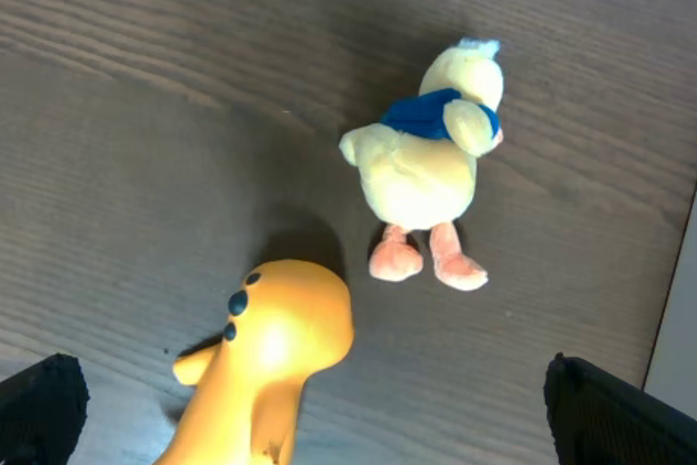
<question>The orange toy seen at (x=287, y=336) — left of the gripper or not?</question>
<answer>Yes.</answer>
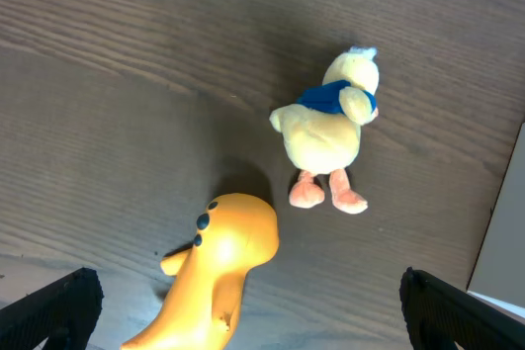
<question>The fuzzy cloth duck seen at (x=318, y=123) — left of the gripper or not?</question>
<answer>No.</answer>
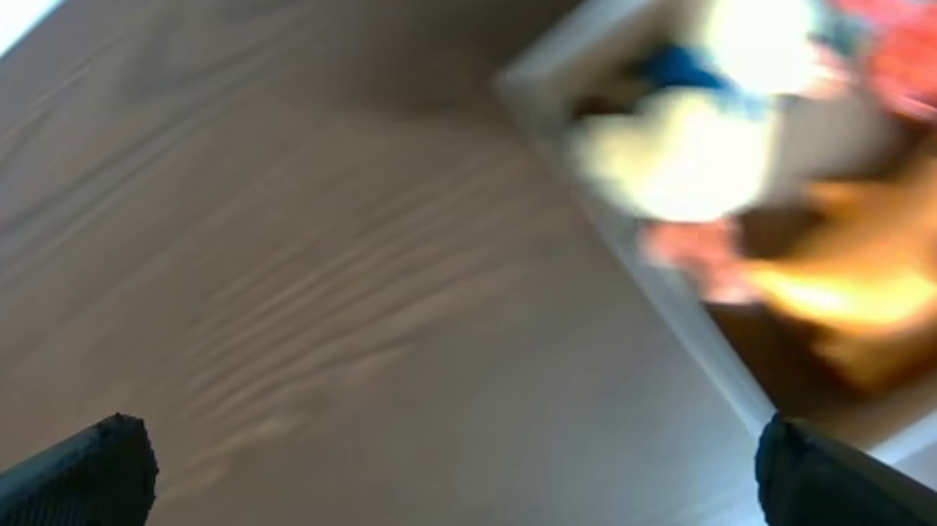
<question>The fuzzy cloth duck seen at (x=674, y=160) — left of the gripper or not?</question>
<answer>No.</answer>
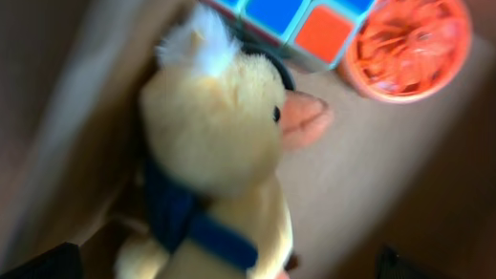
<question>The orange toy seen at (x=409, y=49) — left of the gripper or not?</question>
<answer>No.</answer>
